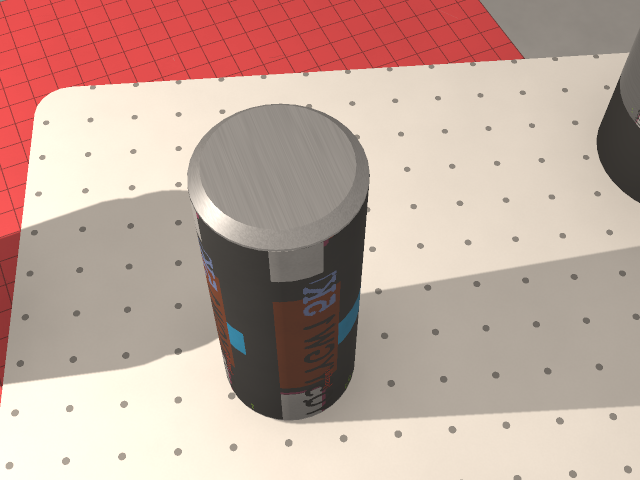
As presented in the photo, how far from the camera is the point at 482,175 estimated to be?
420 mm

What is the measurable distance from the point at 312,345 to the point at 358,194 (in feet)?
0.222

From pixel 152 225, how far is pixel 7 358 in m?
0.085

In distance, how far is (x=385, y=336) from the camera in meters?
0.374

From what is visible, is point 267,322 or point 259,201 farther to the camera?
point 267,322

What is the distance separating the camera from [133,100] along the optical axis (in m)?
0.445

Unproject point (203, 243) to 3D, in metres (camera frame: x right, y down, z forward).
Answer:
(-0.035, 0.001, 0.264)

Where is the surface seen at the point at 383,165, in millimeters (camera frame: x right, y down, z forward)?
(30, -36, 423)

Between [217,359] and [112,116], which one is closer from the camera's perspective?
[217,359]

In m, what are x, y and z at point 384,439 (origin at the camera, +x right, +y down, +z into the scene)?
(0.025, 0.079, 0.349)

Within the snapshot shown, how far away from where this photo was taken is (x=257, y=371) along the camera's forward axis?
31.5 cm

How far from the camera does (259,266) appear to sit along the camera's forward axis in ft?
0.825

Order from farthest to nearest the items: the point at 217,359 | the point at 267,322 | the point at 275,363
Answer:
1. the point at 217,359
2. the point at 275,363
3. the point at 267,322

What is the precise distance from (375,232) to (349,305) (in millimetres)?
112

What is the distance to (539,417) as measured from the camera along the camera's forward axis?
354 millimetres

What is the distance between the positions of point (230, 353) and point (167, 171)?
0.132 metres

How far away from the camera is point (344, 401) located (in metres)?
0.358

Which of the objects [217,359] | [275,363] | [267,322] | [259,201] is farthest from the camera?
[217,359]

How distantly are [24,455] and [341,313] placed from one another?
0.146 m

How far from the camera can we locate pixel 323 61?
46.1 centimetres

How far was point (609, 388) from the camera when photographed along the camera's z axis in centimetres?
36.1

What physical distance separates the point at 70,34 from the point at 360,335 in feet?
0.765

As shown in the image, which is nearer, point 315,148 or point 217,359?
point 315,148
